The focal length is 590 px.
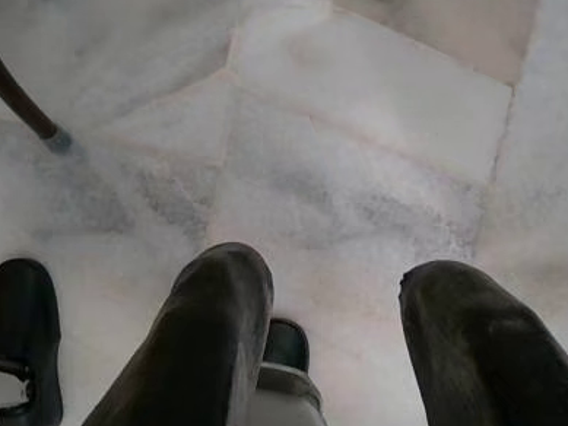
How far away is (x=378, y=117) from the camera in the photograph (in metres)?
0.652

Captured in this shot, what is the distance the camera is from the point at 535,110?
0.642 metres

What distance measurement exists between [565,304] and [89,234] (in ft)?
1.756

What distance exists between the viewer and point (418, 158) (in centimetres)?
64.7

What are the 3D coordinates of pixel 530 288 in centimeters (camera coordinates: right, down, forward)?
(27.2, 8.4, 63.4)

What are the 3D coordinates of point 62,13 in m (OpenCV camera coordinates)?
(-0.249, -0.223, 0.680)

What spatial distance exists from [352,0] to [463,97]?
0.532 ft

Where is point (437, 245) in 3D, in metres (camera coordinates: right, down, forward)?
(0.169, 0.037, 0.641)

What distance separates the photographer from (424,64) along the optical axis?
0.651 m

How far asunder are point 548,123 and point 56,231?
56.1 cm

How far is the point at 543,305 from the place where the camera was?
0.632 m

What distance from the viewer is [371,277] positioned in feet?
2.112

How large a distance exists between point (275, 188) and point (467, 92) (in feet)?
0.781

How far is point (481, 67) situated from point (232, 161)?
293mm

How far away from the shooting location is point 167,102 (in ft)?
2.189

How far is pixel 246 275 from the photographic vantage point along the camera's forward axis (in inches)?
3.57

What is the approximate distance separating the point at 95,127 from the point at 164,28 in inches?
5.31

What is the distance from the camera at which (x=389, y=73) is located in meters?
0.653
